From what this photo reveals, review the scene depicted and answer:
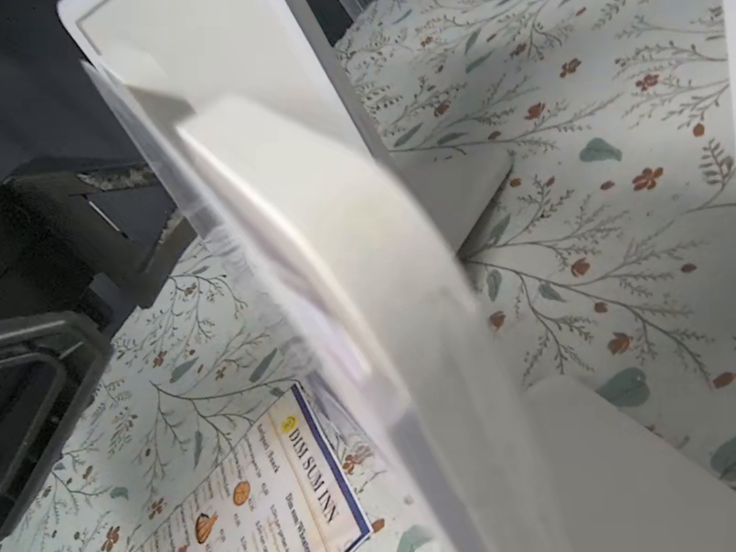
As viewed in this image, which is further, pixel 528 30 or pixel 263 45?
pixel 528 30

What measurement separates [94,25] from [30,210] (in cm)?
14.6

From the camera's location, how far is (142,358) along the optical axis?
0.603 meters

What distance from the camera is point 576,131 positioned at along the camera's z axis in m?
0.389

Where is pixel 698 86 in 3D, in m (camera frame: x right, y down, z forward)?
(0.190, -0.101, 0.342)

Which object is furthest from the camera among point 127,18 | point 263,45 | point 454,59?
point 454,59

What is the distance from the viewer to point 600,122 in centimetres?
37.9

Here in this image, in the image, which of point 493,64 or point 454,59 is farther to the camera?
point 454,59

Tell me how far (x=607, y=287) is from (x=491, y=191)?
12.6 cm

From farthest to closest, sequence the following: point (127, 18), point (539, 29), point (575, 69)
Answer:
1. point (539, 29)
2. point (575, 69)
3. point (127, 18)

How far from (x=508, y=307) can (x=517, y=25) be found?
0.940 feet

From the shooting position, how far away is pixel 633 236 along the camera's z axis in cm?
30.6

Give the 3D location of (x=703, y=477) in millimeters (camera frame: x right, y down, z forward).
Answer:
(130, 72, 214)

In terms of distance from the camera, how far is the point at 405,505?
0.301m

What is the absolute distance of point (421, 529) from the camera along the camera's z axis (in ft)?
0.933

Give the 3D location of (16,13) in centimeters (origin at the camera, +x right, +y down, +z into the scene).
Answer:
(-30.8, -21.4, 64.7)

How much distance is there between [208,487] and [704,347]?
317 mm

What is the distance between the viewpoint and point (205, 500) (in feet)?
1.338

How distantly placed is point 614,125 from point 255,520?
309 mm

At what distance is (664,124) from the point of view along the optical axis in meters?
0.341

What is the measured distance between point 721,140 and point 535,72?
0.183m

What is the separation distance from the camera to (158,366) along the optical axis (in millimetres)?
572

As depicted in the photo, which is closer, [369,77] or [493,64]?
[493,64]
